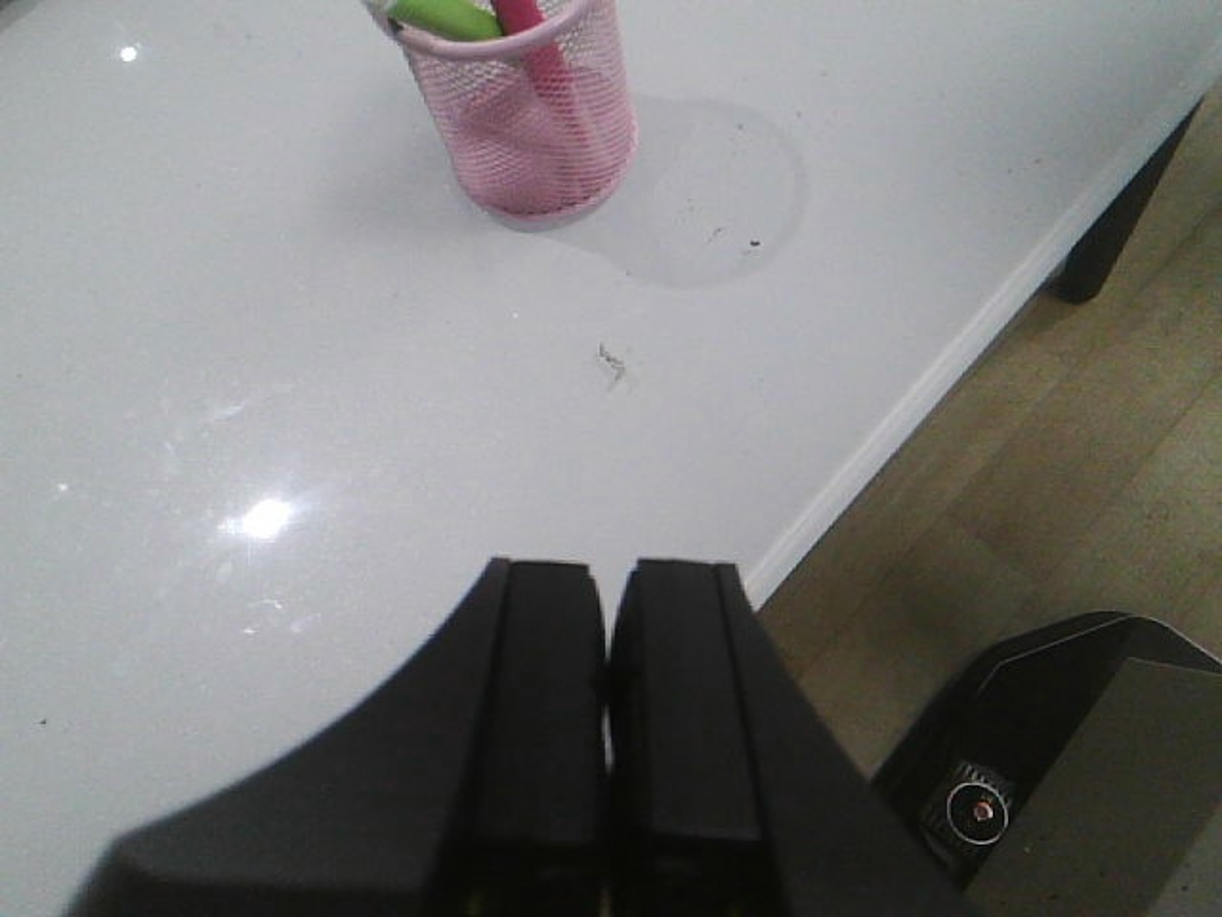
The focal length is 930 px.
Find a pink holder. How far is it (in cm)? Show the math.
Pixel: (531, 106)
Edge pixels: (439, 133), (627, 95)
Size in pixels = √((627 − 439)² + (133 − 95)²) = 192 px
Real size ≈ 7.4 cm
Depth = focal length × real size / size in pixels = 930 × 7.4 / 192 = 35.8 cm
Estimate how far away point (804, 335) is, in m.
0.352
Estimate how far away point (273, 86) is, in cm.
43.7
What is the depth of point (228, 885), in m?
0.059
